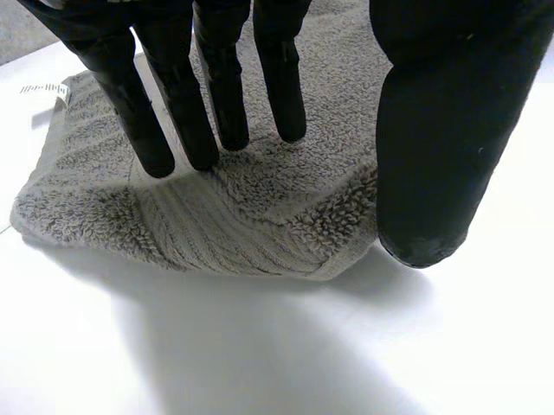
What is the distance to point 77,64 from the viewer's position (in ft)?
1.625
